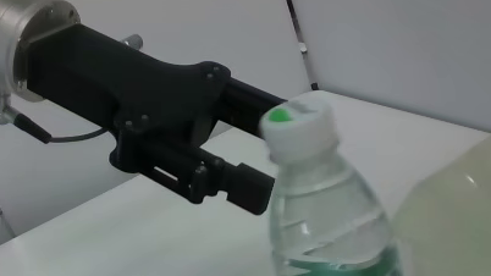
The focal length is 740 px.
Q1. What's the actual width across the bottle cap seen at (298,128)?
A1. 3.1 cm

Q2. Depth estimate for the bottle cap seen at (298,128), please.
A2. 32.0 cm

